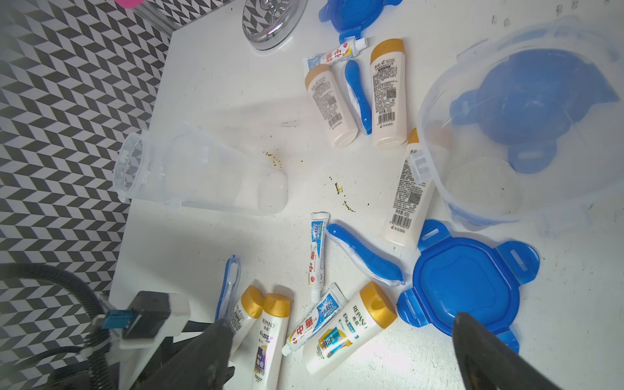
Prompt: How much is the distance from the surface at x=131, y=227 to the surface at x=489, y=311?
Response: I get 715mm.

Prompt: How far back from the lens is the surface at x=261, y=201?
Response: The camera is 283mm from the surface at x=261, y=201.

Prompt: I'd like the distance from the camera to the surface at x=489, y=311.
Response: Roughly 184mm.

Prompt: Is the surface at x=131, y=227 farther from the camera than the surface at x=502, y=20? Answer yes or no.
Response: Yes.

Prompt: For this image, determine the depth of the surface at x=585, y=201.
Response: 175mm or so.

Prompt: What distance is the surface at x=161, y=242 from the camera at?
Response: 458mm, roughly.

